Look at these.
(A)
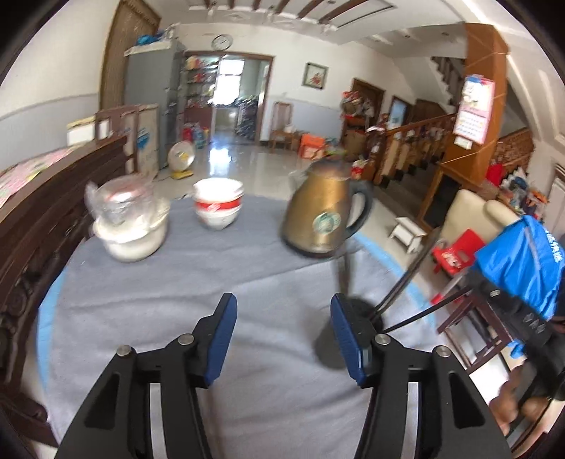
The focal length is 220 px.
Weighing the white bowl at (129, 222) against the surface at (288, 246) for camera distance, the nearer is the white bowl at (129, 222).
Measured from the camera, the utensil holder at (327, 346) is 27.9 cm away.
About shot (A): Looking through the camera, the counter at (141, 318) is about 29.7 cm away.
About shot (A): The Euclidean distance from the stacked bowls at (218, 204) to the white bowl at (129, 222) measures 20.6 cm.
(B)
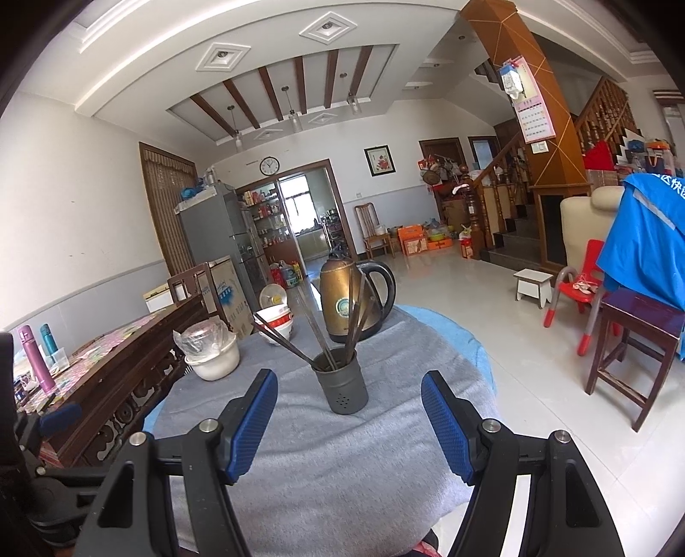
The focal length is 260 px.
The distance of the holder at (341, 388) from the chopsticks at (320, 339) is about 10.2 cm.
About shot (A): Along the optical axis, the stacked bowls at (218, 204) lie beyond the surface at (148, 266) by 8.2 cm.
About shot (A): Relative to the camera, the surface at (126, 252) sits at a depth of 36.4 cm.
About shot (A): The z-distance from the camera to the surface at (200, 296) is 36.6 cm.
